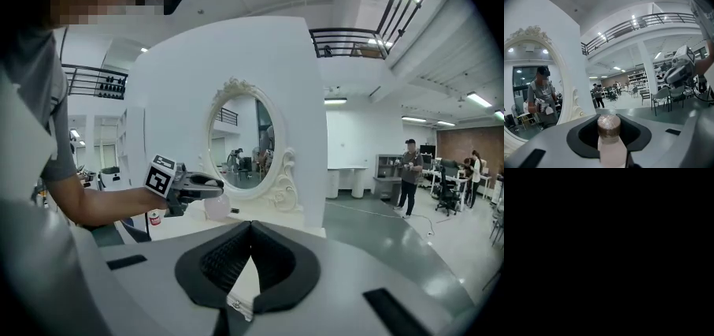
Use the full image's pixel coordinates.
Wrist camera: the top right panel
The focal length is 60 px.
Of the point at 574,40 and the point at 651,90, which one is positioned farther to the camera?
the point at 651,90

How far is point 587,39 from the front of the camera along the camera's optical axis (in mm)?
3320

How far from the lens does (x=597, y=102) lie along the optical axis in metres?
3.396

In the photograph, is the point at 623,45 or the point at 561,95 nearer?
the point at 561,95

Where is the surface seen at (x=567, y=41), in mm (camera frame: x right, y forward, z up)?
(-345, 364, 357)

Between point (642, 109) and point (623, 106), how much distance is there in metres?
1.217

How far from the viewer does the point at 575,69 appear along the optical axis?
419 millimetres

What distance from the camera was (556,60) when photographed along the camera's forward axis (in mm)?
280

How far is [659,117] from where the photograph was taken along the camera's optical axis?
1.086 metres

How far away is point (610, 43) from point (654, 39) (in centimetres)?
163.4

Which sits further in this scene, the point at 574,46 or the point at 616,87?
the point at 616,87

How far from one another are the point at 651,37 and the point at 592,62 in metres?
2.575

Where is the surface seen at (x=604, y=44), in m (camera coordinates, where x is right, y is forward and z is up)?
(-0.232, 2.445, 1.869)

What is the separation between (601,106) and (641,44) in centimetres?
378.8

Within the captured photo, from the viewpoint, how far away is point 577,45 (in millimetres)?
486

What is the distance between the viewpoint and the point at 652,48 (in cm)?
232.6

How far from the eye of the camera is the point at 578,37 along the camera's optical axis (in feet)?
1.661
